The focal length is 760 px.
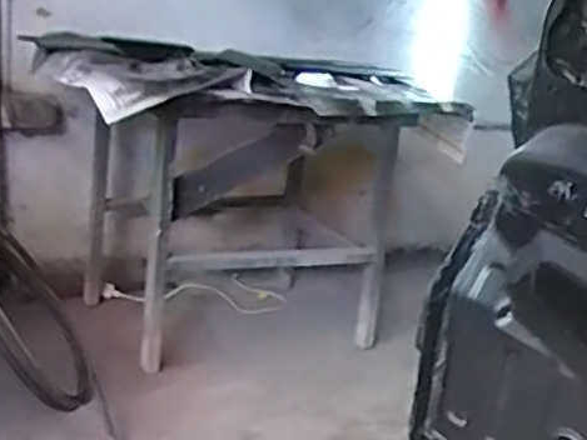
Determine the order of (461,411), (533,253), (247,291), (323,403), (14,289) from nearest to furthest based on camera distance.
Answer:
(533,253)
(461,411)
(323,403)
(14,289)
(247,291)

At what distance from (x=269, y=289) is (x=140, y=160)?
54.1 centimetres

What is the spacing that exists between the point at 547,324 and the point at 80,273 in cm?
152.4

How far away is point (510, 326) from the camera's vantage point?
2.159 feet

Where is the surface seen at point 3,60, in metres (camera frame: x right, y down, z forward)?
(-0.704, -0.387, 1.884)

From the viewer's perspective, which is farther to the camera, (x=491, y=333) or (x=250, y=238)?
(x=250, y=238)

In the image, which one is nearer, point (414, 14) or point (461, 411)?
point (461, 411)

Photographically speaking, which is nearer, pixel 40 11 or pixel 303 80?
pixel 303 80

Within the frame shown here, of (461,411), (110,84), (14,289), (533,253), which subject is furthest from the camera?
(14,289)

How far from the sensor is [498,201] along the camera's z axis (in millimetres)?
695

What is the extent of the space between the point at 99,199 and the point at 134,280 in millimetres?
255

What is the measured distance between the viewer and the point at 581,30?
0.691 meters

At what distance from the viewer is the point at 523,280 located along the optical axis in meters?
0.652

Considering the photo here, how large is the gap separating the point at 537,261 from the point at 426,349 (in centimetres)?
14.8

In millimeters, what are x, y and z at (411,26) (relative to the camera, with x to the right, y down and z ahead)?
(382, -628, 2462)

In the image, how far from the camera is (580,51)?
2.276 feet

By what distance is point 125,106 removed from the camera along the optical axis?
130.2 centimetres

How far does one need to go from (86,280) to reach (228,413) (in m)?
0.584

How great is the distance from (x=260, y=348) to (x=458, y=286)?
49.34 inches

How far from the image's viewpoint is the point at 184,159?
1544mm

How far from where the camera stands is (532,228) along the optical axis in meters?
0.658

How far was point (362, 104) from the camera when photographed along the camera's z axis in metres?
1.604

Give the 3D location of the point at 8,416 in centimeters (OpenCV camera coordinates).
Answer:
(-50.9, 35.2, 138.4)
